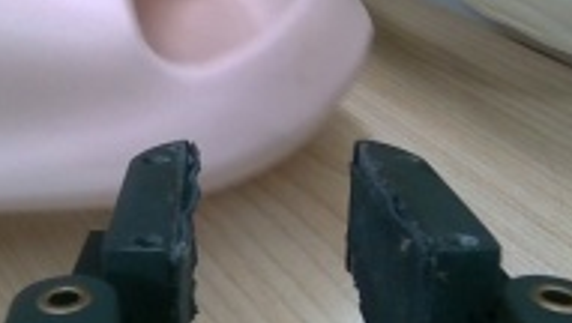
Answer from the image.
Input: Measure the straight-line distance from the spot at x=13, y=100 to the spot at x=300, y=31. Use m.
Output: About 0.081 m
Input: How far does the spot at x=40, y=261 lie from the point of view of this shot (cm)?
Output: About 21.5 cm
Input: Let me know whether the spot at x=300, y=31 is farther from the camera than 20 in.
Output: No
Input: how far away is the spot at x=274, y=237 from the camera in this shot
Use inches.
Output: About 8.1 in
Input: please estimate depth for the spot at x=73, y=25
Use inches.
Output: About 6.4 in
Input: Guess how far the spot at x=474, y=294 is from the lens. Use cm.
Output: About 7.8 cm
